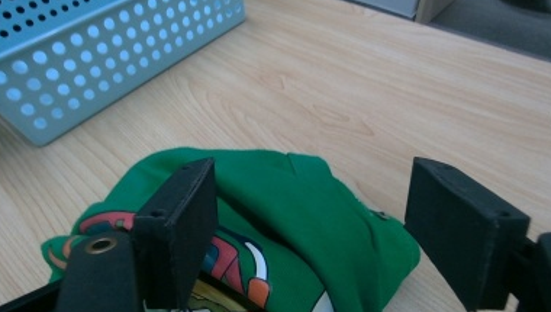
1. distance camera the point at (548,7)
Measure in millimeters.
1381 millimeters
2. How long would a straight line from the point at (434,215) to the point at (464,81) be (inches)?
10.1 inches
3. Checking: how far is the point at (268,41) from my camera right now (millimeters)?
359 millimeters
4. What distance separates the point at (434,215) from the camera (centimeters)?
8.5 centimeters
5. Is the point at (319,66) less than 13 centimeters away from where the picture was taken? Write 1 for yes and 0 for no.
0
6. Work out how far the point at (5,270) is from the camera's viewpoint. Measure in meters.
0.208 meters
